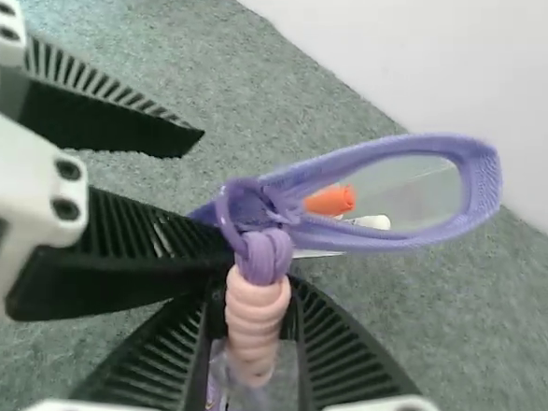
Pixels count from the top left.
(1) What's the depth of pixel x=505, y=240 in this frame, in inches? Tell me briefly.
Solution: From where the picture was taken, pixel x=505, y=240 is about 16.9 in away.
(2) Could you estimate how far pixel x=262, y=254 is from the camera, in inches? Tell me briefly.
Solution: Pixel x=262, y=254 lies at roughly 4.1 in from the camera.
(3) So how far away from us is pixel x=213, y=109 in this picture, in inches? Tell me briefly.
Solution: Pixel x=213, y=109 has a depth from the camera of 16.3 in.
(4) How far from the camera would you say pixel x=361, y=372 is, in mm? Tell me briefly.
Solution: Pixel x=361, y=372 is at a depth of 85 mm.
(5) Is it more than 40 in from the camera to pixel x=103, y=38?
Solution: no
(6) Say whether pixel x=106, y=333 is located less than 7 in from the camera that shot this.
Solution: no
